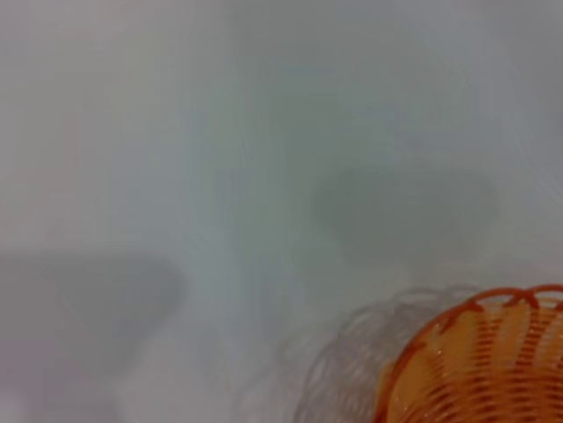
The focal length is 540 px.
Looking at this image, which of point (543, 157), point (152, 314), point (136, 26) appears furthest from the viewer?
point (543, 157)

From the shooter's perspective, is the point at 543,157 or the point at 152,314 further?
the point at 543,157

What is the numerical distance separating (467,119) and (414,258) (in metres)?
0.11

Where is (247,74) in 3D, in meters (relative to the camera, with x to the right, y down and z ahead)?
(-0.018, -0.072, 0.286)

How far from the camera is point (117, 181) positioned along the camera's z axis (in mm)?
236

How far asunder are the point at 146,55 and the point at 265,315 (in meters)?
0.14

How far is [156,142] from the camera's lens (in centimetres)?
25.1

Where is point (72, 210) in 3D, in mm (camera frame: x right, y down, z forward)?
(-87, -1, 224)

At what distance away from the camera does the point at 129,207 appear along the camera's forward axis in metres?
0.23

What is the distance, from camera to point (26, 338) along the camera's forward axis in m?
0.20

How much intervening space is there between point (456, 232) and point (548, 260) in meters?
0.06

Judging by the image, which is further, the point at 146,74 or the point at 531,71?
the point at 531,71

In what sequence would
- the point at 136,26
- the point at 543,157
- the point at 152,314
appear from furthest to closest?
the point at 543,157 > the point at 136,26 > the point at 152,314

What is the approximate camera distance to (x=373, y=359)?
0.806ft

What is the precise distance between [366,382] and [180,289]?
9.2 cm

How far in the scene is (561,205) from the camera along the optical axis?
12.96 inches

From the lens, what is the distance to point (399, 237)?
0.912ft

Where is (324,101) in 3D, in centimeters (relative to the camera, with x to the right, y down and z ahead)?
(2.4, -6.1, 29.8)

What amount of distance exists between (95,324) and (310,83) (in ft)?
0.56

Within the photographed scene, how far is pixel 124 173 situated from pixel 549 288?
22.8 cm

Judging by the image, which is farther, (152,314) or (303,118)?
(303,118)

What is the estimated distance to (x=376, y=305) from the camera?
10.10 inches

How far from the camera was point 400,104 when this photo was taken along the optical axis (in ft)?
1.04
